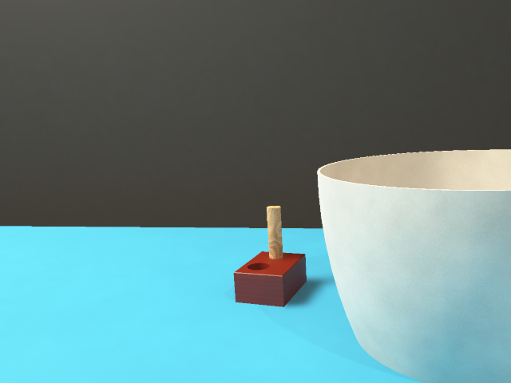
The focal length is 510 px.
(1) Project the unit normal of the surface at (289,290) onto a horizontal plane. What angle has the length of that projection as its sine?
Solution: 90 degrees
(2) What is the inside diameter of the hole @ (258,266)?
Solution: 0.020 metres
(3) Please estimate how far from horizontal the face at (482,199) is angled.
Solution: 89 degrees
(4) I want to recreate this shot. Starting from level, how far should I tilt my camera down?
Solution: 9 degrees
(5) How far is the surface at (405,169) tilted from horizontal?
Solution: 89 degrees
